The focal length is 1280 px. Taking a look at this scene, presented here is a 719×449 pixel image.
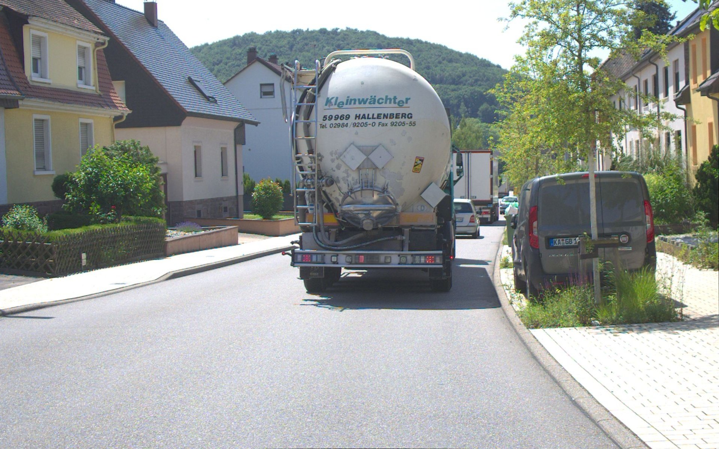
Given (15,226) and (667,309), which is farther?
(15,226)

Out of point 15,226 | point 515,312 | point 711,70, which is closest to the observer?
point 515,312

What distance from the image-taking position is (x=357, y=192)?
19140mm

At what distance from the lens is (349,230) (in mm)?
19653

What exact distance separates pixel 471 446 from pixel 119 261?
2186cm

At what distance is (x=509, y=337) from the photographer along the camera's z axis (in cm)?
1489

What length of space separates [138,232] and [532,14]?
1645cm

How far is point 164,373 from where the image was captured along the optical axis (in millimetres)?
11600

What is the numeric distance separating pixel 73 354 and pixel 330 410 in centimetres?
440

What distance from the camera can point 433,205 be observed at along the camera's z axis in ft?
64.8

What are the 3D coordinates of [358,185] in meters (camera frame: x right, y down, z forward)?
(0.02, -0.51, 19.07)

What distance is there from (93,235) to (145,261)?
3437 millimetres

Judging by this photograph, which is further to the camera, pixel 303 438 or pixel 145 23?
pixel 145 23

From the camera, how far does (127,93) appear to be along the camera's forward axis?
1691 inches

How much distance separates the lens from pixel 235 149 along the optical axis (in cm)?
5753

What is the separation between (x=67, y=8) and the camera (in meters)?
41.0

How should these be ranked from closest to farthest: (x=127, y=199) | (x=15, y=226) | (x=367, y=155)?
(x=367, y=155), (x=15, y=226), (x=127, y=199)

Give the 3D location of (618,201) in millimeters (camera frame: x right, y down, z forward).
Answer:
(3500, -244, 17215)

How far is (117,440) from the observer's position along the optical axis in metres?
8.38

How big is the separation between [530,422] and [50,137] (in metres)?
29.8

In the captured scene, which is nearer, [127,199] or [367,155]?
[367,155]

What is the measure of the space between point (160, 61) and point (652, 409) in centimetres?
4426

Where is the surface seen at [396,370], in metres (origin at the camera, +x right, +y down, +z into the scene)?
(0.37, 1.41, 12.15)
